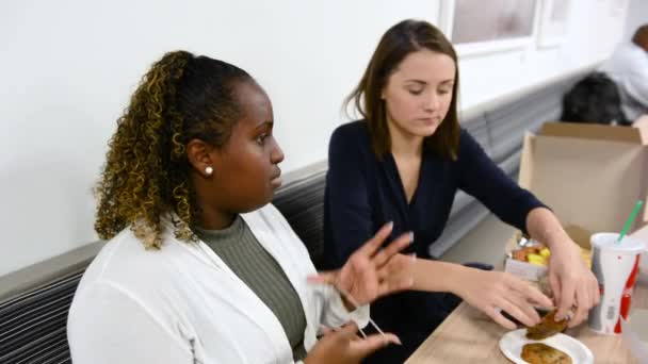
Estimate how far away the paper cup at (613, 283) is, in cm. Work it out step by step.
Opposite edges: (617, 232), (614, 334)
True size ≈ 18.9 cm
Size in pixels = √((617 - 614)² + (334 - 232)²) = 102 px
Focal length ≈ 550 px
Distance = focal length × true size / size in pixels = 550 × 18.9 / 102 = 101.9 cm
